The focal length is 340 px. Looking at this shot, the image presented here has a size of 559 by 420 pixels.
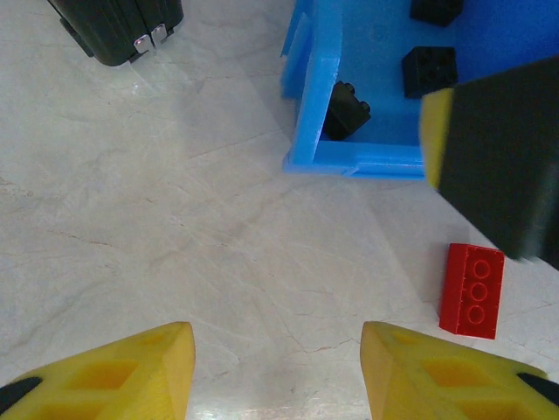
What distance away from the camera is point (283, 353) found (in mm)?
242

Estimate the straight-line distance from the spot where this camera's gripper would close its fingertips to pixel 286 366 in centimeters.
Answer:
16.6

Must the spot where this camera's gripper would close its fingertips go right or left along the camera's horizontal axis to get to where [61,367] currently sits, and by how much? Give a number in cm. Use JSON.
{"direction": "left", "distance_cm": 4.3}

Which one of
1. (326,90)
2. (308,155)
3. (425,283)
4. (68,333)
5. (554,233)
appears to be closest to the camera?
(554,233)

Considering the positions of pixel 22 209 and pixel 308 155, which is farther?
pixel 22 209

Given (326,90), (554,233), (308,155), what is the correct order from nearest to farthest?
1. (554,233)
2. (326,90)
3. (308,155)

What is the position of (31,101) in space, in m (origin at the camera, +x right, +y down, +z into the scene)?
(-0.163, -0.073, 0.228)

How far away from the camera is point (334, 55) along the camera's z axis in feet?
0.461

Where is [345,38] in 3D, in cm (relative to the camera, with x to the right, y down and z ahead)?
(5.4, -13.1, 25.9)

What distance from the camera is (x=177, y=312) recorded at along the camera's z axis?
0.233 metres

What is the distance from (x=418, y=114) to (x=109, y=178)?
0.760 feet

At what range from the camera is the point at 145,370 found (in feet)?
0.214

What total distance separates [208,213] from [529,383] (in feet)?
0.669

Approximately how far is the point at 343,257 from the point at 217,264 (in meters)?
0.092

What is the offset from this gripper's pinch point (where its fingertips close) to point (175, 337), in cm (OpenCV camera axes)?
(-2.4, -0.6, -1.4)

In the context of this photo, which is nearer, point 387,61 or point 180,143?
point 180,143

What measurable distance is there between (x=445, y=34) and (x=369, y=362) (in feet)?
0.913

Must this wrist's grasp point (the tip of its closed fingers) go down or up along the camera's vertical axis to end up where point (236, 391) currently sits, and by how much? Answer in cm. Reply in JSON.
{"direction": "down", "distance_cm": 8.9}

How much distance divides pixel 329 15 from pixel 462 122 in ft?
0.243

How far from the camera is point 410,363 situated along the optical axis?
0.067 meters

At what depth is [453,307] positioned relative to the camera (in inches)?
9.54

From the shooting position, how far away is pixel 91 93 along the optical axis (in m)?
0.233

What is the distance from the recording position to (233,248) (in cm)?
24.1

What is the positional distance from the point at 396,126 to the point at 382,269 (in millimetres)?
109

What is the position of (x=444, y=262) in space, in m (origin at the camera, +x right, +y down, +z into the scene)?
(0.130, 0.039, 0.262)

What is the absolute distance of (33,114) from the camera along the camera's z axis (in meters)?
0.228
